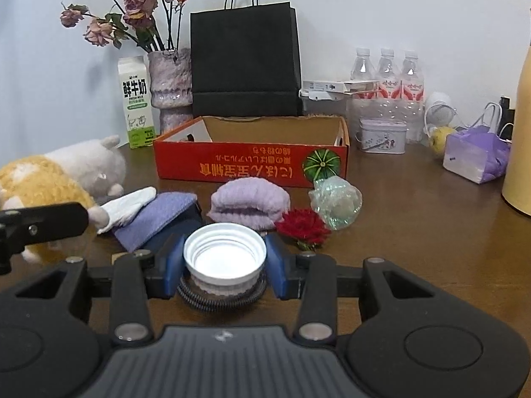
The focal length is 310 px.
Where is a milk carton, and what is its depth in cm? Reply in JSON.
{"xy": [134, 79], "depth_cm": 74.5}
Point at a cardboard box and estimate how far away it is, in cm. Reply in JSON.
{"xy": [288, 152], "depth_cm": 46.9}
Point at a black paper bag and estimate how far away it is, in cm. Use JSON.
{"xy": [246, 72], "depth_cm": 69.3}
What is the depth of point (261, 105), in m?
0.70
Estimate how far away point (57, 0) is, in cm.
92.5
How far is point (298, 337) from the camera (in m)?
0.06
